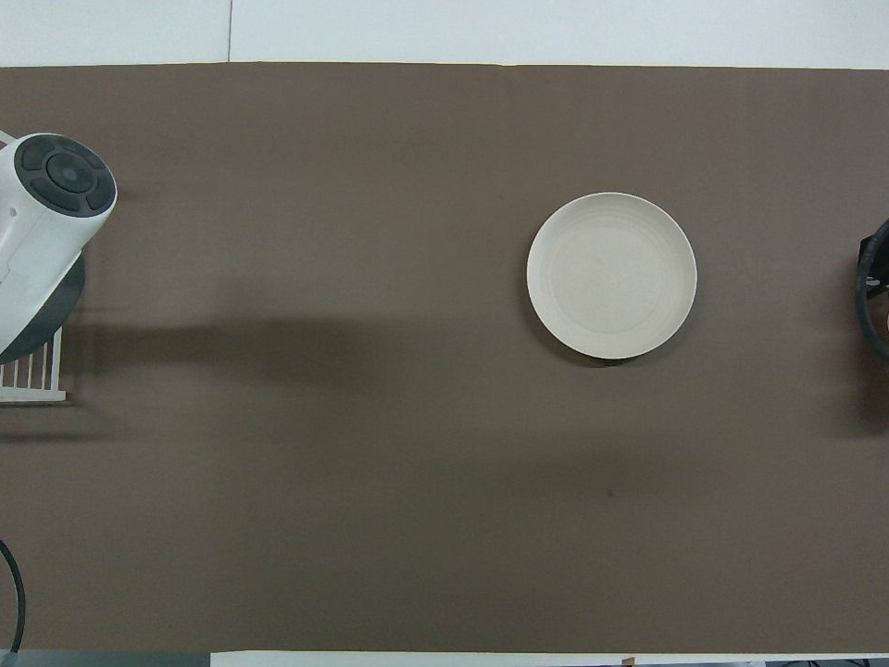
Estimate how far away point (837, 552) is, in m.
0.821
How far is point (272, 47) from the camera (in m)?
0.906
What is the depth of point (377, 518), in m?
0.834
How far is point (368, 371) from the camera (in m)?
0.854
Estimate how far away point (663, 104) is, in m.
0.891
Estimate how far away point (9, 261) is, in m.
0.451
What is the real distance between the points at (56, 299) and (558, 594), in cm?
64.7
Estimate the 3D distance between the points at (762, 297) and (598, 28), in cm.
44.8
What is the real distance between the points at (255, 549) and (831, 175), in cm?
92.7
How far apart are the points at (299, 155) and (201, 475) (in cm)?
45.4
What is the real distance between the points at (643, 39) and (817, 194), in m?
0.329
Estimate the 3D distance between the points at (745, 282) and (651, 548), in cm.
38.0
